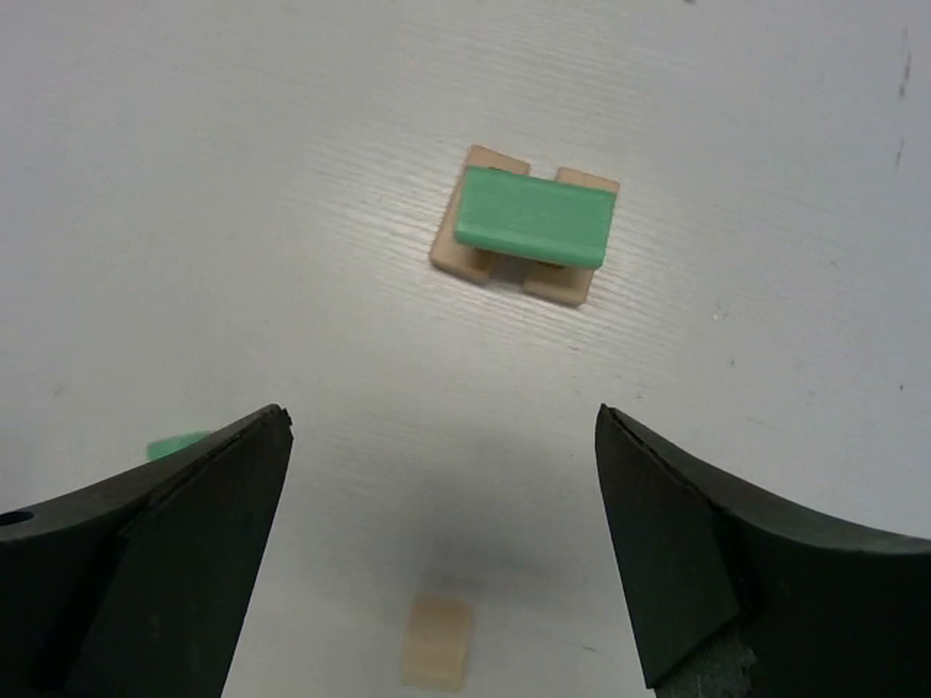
**Question:** What width must the gripper clear to close on the mint green block seen at (550, 221)? Answer in a sentence.
**Answer:** The width of the mint green block seen at (550, 221) is 3.1 cm.

**Question:** longest dimension the mint green block seen at (550, 221)
Answer in a sentence.
**Answer:** In real life, the mint green block seen at (550, 221) is about 6.0 cm long.

